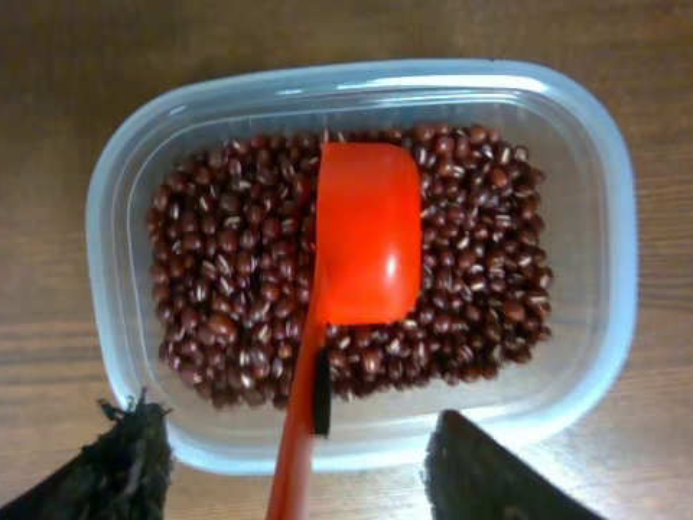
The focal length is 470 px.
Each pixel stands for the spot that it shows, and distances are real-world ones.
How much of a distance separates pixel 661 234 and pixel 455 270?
12.3 cm

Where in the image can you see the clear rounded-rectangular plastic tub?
(598,318)

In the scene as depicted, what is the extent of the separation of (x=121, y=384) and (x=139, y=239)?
4.4 centimetres

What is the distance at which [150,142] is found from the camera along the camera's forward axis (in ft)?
0.421

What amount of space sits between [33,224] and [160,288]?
9.1 cm

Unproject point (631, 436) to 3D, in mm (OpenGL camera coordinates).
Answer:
(138, -86, -238)

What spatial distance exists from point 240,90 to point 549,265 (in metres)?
0.121

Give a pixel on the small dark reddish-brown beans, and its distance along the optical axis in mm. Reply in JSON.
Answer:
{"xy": [221, 289], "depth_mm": 151}

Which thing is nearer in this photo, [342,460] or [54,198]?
[342,460]

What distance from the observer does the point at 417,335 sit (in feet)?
0.556

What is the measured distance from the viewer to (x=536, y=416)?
15.1 cm

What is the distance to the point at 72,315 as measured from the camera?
0.646 feet

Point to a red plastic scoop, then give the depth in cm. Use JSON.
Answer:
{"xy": [361, 230], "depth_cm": 14.1}

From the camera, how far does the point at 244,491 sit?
0.215m

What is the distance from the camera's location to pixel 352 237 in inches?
5.55

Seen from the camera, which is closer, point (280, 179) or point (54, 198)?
point (280, 179)

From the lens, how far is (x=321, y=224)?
0.464ft

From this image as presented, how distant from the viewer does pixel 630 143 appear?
22.5 cm

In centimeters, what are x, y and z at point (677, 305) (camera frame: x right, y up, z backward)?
(15.6, -2.2, -23.5)

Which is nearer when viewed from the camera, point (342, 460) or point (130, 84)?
point (342, 460)
